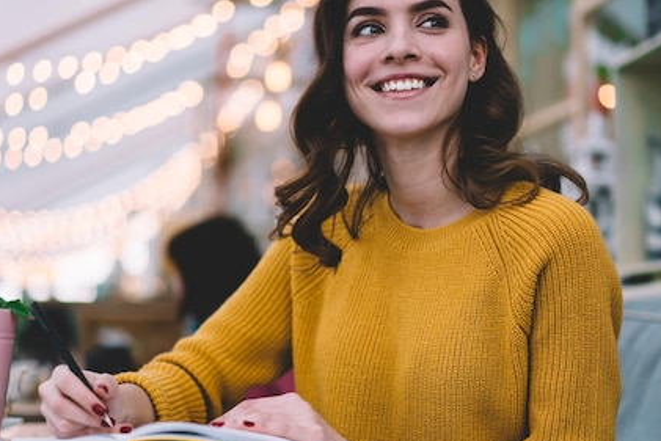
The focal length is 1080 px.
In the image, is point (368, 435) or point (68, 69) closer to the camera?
point (368, 435)

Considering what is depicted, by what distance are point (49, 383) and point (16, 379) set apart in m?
0.50

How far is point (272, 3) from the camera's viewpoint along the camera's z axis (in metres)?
5.53

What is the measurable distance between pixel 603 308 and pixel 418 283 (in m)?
0.26

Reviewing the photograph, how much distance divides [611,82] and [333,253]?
1.86 meters

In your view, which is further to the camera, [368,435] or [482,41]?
[482,41]

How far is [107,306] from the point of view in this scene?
5.51m

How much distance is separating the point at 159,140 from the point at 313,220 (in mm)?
11671

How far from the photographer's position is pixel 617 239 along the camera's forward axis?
2.91 meters

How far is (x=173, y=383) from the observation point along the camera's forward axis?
151 centimetres

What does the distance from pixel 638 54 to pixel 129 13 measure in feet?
18.8

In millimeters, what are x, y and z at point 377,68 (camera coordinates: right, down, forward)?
(69, -224, 1600)

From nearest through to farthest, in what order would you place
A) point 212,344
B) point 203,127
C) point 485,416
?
1. point 485,416
2. point 212,344
3. point 203,127

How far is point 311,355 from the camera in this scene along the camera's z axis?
161 cm

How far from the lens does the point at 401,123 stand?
1.56 meters

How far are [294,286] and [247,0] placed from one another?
3995mm

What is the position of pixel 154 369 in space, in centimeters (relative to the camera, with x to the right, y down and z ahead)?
(-25, 21, 154)

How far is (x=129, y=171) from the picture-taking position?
14.6 meters

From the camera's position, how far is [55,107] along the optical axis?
380 inches

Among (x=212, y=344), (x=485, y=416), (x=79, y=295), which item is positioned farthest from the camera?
(x=79, y=295)

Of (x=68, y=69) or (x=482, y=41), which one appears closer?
(x=482, y=41)

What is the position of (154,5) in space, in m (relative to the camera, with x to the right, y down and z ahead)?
(-1.27, -1.56, 7.98)

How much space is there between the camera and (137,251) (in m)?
13.9
